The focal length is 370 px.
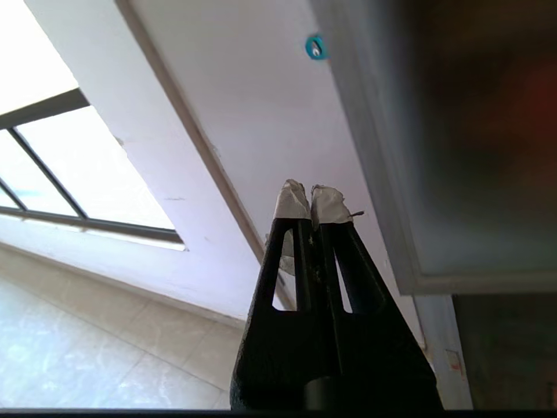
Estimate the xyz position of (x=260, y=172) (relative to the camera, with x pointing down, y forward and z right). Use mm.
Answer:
(-97, 992, -50)

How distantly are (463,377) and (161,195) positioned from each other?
102.5cm

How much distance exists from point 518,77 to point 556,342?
44.2 cm

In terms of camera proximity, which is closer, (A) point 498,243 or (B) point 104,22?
(A) point 498,243

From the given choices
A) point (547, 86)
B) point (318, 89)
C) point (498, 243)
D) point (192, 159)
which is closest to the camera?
point (547, 86)

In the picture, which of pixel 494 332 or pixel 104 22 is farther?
pixel 104 22

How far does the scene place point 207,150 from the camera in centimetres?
104.3

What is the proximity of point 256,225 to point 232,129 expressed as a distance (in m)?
0.339

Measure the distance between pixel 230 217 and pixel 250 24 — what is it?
2.008 ft

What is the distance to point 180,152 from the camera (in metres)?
1.090

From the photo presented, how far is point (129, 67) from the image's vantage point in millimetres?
961

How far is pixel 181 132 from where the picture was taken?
103.8 centimetres

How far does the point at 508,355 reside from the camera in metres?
0.657

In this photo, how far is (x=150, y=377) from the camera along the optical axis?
1876 millimetres

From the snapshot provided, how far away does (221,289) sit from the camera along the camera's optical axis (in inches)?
61.24

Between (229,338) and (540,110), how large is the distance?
1.728 metres

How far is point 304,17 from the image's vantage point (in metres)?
0.662

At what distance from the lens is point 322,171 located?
891 mm

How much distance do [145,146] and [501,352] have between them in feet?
3.399

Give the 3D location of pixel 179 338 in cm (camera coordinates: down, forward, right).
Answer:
(70.0, 199.9, -54.1)

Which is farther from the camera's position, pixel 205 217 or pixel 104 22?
pixel 205 217

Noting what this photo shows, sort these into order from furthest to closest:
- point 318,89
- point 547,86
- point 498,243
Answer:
point 318,89 → point 498,243 → point 547,86

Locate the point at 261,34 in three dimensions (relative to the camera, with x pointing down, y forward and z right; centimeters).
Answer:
(-34.6, 73.8, -3.6)
